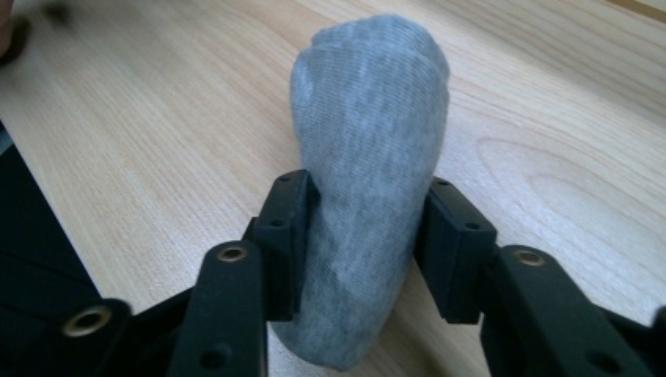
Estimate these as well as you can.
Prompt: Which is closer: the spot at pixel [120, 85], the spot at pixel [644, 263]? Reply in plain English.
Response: Pretty sure it's the spot at pixel [644, 263].

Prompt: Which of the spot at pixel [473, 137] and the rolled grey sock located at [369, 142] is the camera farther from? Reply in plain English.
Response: The spot at pixel [473, 137] is farther.

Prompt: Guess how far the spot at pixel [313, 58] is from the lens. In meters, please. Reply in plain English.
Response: Roughly 0.083 m.

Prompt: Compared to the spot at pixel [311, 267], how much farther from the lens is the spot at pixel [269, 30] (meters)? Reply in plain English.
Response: Approximately 0.084 m.

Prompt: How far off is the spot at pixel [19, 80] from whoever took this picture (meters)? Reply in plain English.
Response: Roughly 0.186 m from the viewpoint.

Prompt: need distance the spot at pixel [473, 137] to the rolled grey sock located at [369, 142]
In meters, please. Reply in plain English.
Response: Around 0.066 m.

